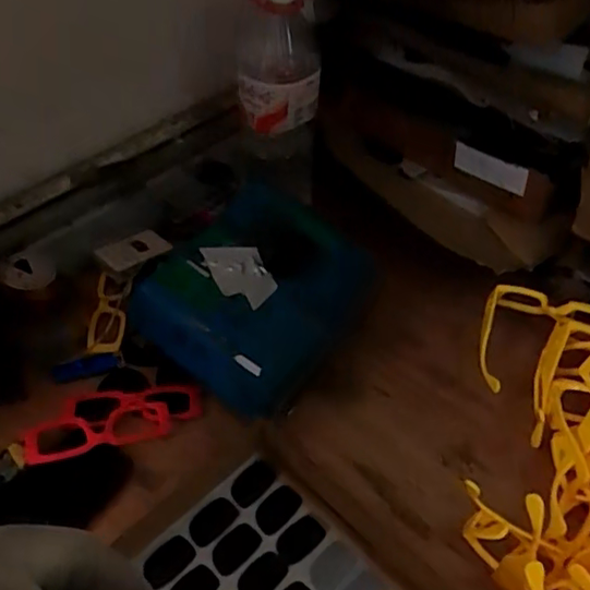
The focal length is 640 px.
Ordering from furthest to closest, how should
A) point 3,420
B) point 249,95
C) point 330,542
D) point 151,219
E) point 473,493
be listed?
1. point 151,219
2. point 249,95
3. point 3,420
4. point 330,542
5. point 473,493

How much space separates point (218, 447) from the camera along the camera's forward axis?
0.676m

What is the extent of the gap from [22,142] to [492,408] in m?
0.600

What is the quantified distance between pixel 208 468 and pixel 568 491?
365mm

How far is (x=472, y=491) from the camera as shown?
0.568 meters

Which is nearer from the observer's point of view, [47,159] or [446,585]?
[446,585]

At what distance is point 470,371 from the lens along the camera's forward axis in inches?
30.38

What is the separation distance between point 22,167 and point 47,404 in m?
0.262

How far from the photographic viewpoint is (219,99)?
0.845m

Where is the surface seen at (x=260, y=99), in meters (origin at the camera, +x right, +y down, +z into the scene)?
(-0.042, -0.232, 0.765)

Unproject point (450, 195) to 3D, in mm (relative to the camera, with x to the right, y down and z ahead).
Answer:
(204, -130, 845)

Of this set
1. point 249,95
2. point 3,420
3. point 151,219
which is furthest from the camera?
point 151,219

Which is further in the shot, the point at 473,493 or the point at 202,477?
the point at 202,477

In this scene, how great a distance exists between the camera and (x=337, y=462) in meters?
0.664

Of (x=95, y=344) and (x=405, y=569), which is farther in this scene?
(x=95, y=344)

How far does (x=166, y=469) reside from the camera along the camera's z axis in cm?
67.6

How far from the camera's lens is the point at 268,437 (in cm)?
67.1

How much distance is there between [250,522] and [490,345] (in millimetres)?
364

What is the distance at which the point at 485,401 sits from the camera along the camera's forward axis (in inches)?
30.04

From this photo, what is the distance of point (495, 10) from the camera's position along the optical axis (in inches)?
28.38

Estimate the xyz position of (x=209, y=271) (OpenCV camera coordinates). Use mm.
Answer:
(-92, -26, 691)

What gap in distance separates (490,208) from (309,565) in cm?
50.3

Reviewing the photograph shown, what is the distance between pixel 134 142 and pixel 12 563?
595 millimetres
